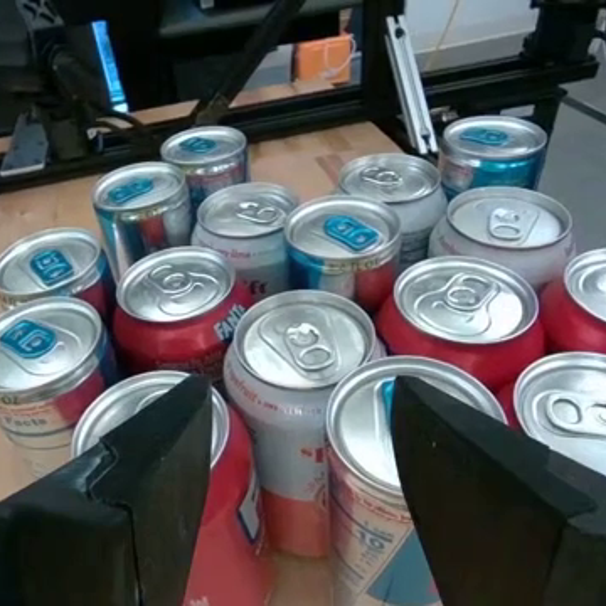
### If a cursor that belongs on the blue-tabbed can @ (206, 150) sat on the blue can @ (490, 143) instead, which way would it be off, left or right?
right

### Suppose the right side of the image were blacked out. Would the blue-tabbed can @ (206, 150) be hidden?
no

